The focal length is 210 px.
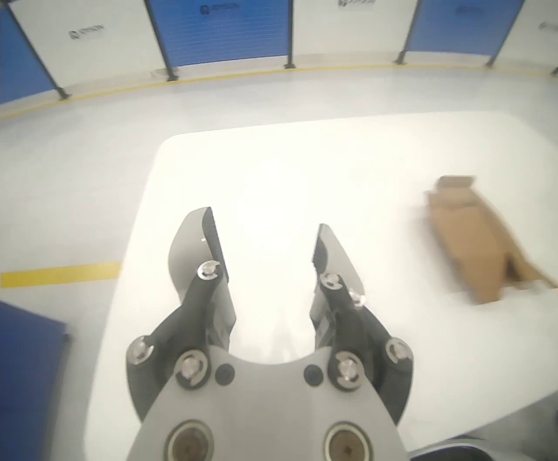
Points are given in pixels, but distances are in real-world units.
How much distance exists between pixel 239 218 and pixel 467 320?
1.129ft

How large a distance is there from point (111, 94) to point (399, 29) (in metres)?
3.731

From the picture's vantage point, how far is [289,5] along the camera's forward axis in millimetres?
2166

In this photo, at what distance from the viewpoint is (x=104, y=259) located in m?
1.171

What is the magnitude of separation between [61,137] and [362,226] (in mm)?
3031

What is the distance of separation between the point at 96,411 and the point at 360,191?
475 mm

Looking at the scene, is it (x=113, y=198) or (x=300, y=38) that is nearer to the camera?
(x=113, y=198)

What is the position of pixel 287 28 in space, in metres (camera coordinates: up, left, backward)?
(2.390, -0.188, -2.344)

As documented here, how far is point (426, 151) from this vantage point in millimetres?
440

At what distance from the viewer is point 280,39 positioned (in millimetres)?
2425

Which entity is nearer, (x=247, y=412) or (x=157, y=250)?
(x=247, y=412)

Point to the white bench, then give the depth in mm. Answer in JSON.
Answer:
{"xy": [283, 174], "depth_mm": 413}

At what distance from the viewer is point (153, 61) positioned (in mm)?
2446

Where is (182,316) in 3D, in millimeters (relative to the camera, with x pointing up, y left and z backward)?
(-31, 32, -74)

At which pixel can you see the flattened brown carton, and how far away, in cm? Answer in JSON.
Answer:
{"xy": [475, 244], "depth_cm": 29.0}

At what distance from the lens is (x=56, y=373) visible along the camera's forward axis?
2.689ft

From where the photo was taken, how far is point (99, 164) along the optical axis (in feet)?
5.544

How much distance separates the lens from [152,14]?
2088 millimetres

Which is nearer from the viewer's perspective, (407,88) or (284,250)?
(284,250)
